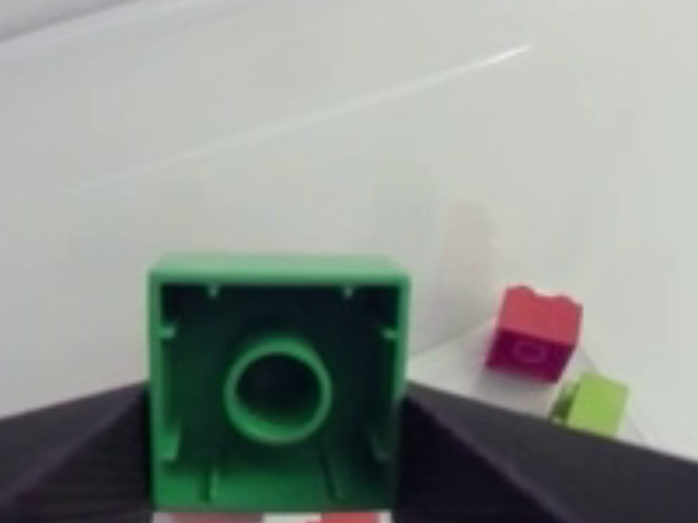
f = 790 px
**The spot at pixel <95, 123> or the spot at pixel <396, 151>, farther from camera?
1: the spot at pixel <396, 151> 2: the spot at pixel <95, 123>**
1: the spot at pixel <396, 151>

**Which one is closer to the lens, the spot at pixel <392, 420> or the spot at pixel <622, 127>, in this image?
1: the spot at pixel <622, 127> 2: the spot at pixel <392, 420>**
2: the spot at pixel <392, 420>

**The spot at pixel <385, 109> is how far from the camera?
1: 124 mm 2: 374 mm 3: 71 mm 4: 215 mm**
4: 215 mm

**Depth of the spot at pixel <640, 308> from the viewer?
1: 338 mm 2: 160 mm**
1: 338 mm

